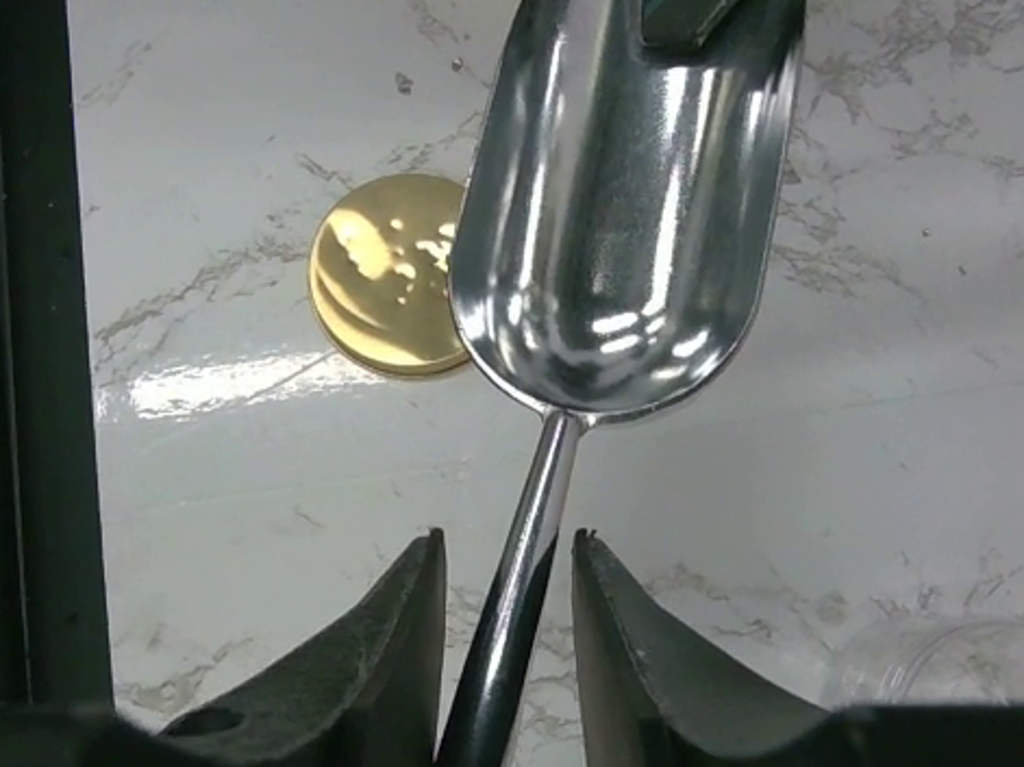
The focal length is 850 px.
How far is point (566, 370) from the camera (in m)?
0.167
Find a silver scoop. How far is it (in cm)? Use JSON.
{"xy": [618, 214], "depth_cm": 17.2}
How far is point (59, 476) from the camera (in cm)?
33.2
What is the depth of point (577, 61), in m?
0.179
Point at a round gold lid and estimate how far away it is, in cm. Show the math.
Pixel: (381, 246)
Opposite edges: (384, 179), (389, 375)
Size in pixels = √((389 - 384)² + (375 - 179)²) = 196 px
Actual size ≈ 8.2 cm
Distance from the camera = focal length × actual size / size in pixels = 850 × 8.2 / 196 = 35.6 cm
